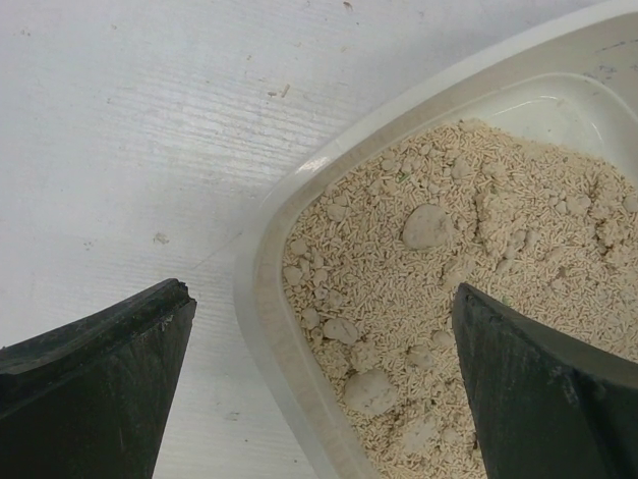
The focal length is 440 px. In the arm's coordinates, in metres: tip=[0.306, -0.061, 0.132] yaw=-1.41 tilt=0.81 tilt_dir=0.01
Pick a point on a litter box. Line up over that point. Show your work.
Litter box: at (622, 82)
Where the gripper would land: (297, 252)
Offset right in the picture ≈ 0.189 m
Offset up in the picture ≈ 0.101 m
Picture right, in the arm's axes = (cos(yaw), sin(yaw)) = (cos(-1.41), sin(-1.41)) = (0.160, -0.987)
Picture up, in the arm's axes = (-sin(yaw), cos(yaw)) = (0.987, 0.160)
Move = offset right * picture right + offset up * picture up = 0.189 * (0.160, -0.987) + 0.101 * (0.987, 0.160) = (0.130, -0.170) m
Goal = tip + move = (0.306, -0.061) + (0.130, -0.170) = (0.436, -0.231) m
Distance to move = sqrt(0.130^2 + (-0.170)^2) = 0.214 m
Lined up before moving (within 0.02 m)? 0.214 >= 0.02, so no
